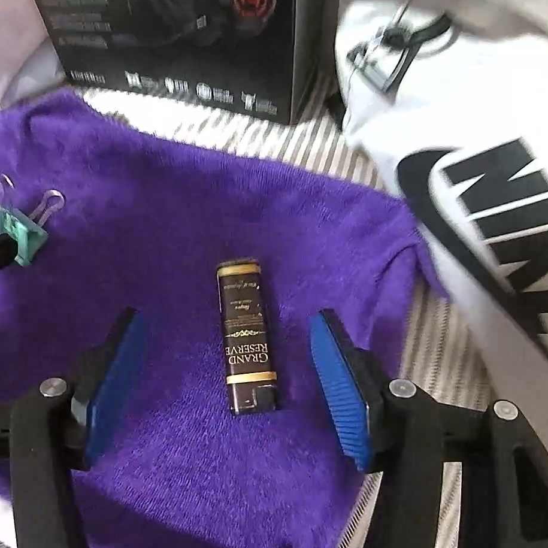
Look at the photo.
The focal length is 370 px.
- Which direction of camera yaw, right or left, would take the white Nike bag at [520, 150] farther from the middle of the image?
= left
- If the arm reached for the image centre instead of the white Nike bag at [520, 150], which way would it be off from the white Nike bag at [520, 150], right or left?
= left
